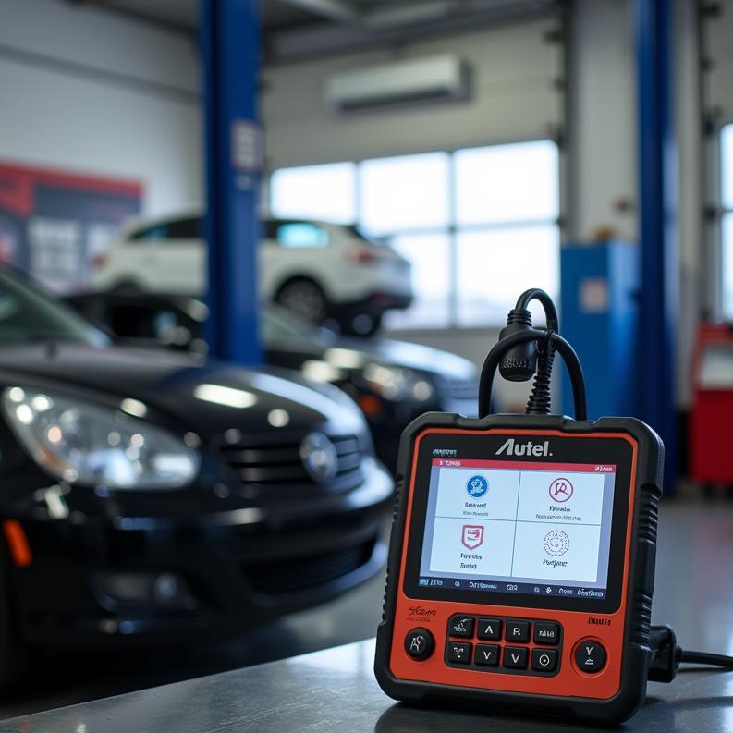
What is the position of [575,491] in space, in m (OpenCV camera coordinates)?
(0.19, 0.11, 1.09)

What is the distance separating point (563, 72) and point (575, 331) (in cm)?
389

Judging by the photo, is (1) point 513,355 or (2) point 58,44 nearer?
(1) point 513,355

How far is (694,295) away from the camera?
1051 centimetres

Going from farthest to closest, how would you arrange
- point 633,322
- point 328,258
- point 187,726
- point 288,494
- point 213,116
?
point 328,258, point 633,322, point 213,116, point 288,494, point 187,726

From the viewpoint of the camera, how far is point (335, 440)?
3.42m

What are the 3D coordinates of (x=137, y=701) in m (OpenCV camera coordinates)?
(-0.21, 0.30, 1.09)

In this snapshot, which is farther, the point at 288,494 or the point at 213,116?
the point at 213,116

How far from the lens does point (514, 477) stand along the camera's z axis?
3.70 ft

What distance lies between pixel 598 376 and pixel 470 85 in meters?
4.66

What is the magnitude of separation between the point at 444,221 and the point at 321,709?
11404 millimetres

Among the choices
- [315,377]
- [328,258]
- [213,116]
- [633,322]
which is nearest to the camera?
[213,116]

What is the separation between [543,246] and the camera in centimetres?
1173

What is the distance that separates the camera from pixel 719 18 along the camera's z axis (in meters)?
10.4

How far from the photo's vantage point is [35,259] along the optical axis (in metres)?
11.9

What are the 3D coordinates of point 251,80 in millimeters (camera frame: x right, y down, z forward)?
(-521, -1296, 5531)

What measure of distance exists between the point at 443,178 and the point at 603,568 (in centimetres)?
1141

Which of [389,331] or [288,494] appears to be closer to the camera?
[288,494]

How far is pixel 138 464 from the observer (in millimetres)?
2876

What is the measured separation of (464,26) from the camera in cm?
1209

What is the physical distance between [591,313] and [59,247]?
6032 mm

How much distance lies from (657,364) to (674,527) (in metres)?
2.19

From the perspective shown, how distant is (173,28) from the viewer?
43.8 feet
